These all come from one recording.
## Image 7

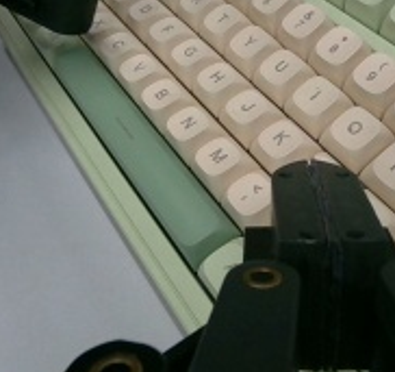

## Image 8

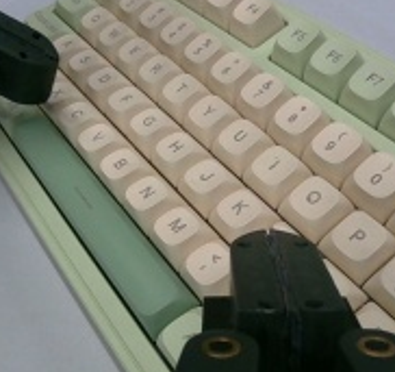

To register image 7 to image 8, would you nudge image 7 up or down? Down
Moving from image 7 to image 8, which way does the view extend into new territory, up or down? Up
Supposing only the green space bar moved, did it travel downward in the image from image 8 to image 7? No
